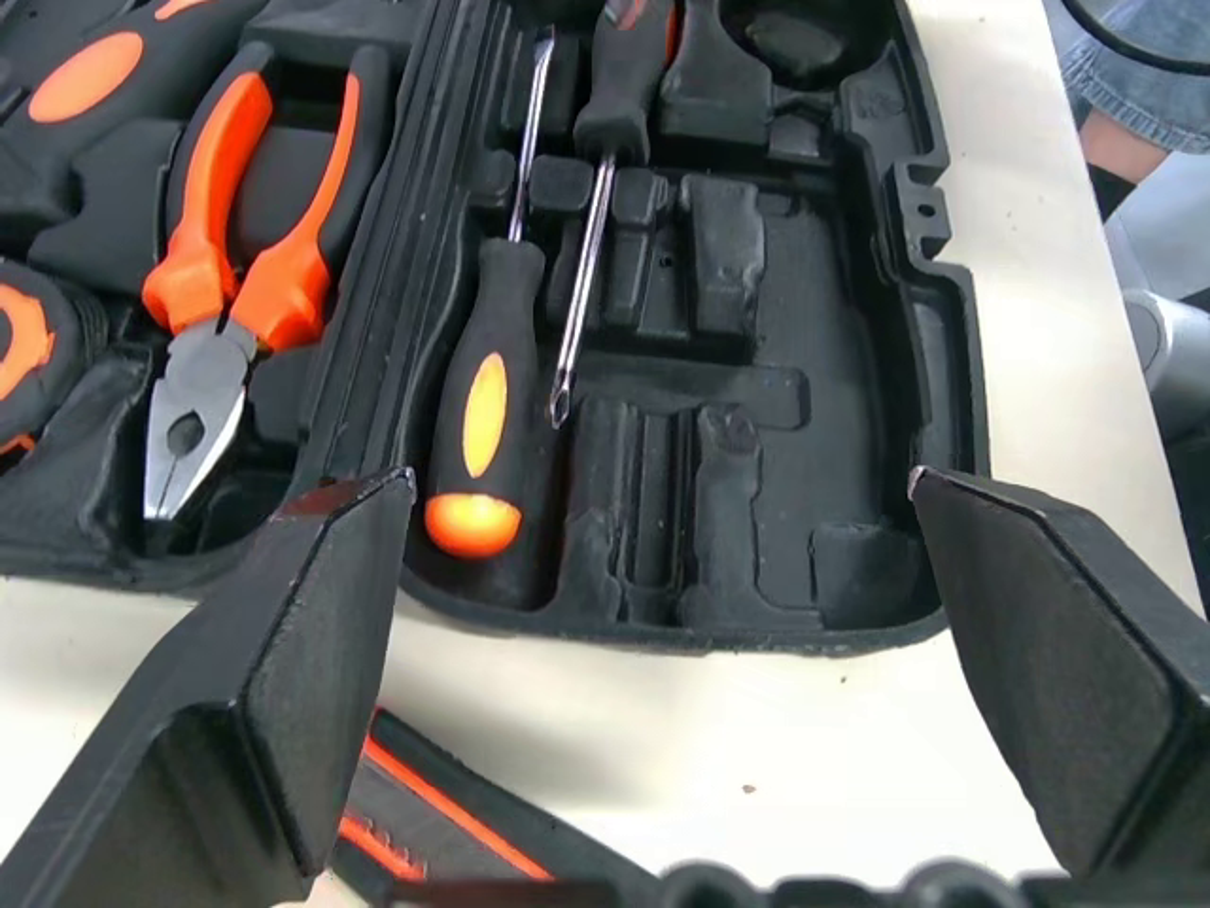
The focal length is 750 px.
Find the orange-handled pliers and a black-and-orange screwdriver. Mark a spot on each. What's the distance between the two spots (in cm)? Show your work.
Orange-handled pliers: at (275, 313), depth ≈ 17.5 cm
Black-and-orange screwdriver: at (477, 464), depth ≈ 16.2 cm
Difference across the image ≈ 6.1 cm
Depth difference = 17.5 − 16.2 = 1.3 cm
Distance = √(difference across the image² + depth difference²) = √(6.1² + 1.3²) = 6.2 cm
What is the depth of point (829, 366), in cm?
20.4
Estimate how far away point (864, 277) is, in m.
0.211
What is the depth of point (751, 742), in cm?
16.4
